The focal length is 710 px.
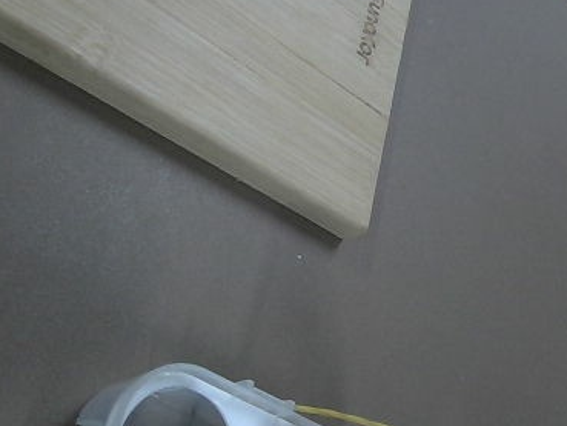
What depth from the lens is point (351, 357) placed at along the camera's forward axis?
318 millimetres

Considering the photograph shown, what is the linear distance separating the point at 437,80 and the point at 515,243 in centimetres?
10.6

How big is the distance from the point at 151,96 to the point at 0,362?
10.9 centimetres

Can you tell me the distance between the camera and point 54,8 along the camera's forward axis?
0.835 ft

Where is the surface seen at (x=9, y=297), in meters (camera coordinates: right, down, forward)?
(-0.090, 0.028, 0.235)

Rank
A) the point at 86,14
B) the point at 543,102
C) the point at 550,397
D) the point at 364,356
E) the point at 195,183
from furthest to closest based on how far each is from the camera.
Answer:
1. the point at 543,102
2. the point at 550,397
3. the point at 364,356
4. the point at 195,183
5. the point at 86,14

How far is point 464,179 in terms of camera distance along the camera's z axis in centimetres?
40.4

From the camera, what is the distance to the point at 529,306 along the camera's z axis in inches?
16.17

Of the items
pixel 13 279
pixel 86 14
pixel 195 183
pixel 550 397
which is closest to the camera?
pixel 13 279

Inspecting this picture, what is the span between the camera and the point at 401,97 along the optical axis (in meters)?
0.389

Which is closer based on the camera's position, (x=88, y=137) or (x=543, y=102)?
(x=88, y=137)

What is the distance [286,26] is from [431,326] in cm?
16.1

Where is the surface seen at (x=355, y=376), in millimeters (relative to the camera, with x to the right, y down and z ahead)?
(32, 72, 317)

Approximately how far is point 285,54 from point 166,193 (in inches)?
3.40

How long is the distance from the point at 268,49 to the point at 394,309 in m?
0.135

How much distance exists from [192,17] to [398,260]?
0.153m

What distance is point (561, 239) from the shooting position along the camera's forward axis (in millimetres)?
450

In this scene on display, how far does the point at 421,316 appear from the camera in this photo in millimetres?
354

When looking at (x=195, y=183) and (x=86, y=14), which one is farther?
(x=195, y=183)

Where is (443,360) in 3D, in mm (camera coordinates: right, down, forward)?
(79, 73, 354)

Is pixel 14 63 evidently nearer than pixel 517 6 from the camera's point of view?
Yes

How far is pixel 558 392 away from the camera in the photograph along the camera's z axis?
40.6 centimetres

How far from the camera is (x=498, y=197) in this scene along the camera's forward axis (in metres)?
0.420
